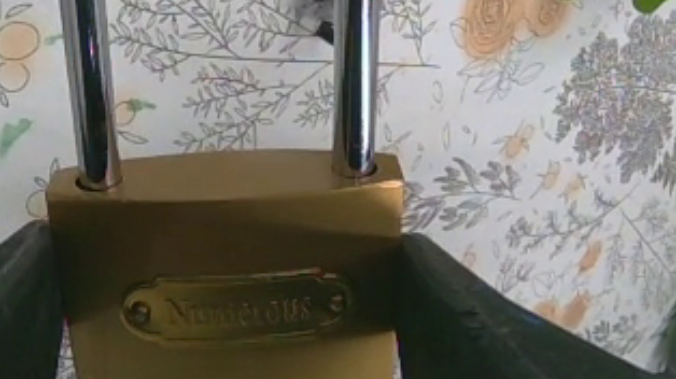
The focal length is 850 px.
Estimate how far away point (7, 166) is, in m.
0.240
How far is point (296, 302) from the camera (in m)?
0.139
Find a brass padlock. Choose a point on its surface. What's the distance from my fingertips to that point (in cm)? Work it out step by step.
Where the fingertips would meet: at (229, 250), depth ≈ 14.9 cm
Brass padlock: at (227, 274), depth ≈ 13.8 cm
Forward = object depth - fingertip depth = 13.8 - 14.9 = -1.1 cm
Right of the fingertips ≈ 0.0 cm
Down from the fingertips ≈ 0.3 cm
Distance = √(forward² + right² + down²) = √((-1.1)² + 0.0² + 0.3²) = 1.1 cm
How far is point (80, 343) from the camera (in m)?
0.144
